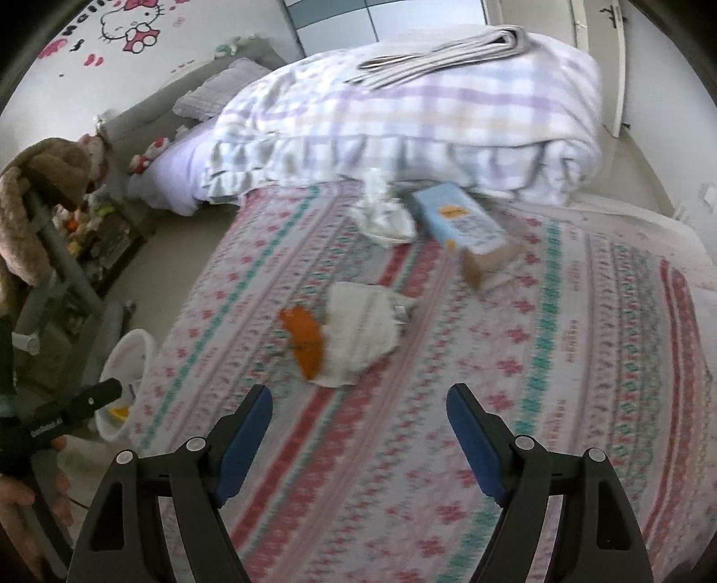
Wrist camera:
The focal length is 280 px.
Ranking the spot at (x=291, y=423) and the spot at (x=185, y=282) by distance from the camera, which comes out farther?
the spot at (x=185, y=282)
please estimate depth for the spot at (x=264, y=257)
31.5 cm
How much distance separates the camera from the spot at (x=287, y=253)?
30.7 cm
